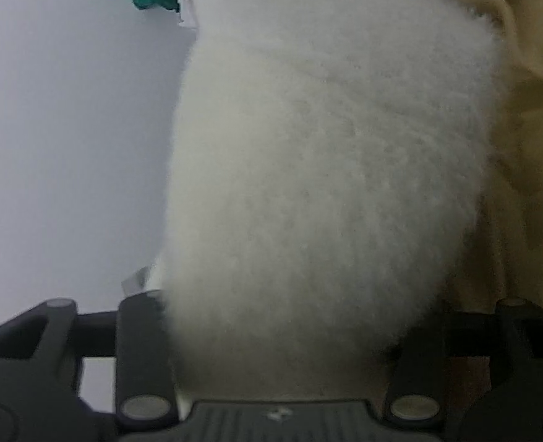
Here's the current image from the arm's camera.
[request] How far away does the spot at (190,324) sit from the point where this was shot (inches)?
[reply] It's about 3.6 inches away.
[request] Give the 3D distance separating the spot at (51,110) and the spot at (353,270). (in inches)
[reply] Just about 43.6 inches.
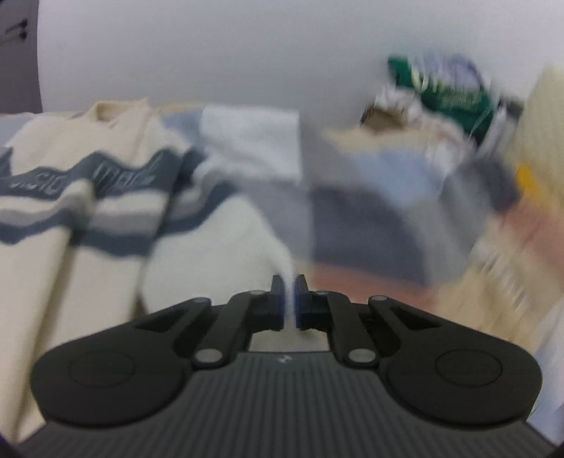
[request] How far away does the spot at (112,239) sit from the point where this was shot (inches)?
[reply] It's about 9.9 inches away.
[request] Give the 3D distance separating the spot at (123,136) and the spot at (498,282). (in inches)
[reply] Just about 26.8 inches.
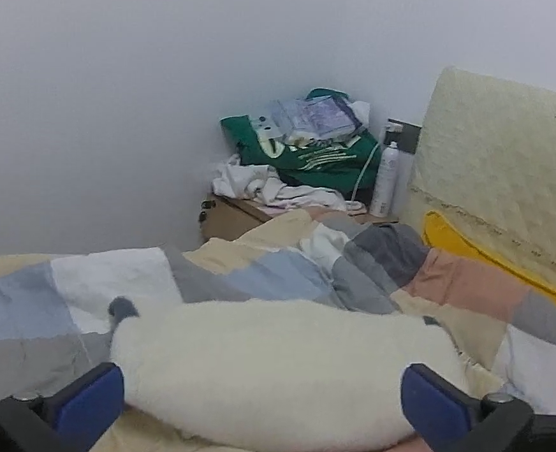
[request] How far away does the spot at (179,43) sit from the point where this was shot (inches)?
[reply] It's about 51.5 inches away.
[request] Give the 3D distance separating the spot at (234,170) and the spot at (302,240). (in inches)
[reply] Just about 15.5 inches.
